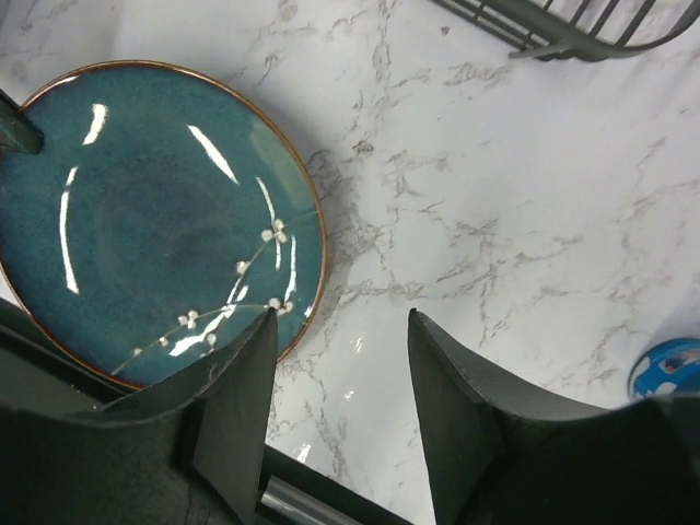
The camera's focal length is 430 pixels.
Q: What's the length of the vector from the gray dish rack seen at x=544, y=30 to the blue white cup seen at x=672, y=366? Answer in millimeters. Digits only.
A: 208
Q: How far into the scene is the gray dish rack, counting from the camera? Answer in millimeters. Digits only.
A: 243
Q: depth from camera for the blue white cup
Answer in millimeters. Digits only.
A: 246
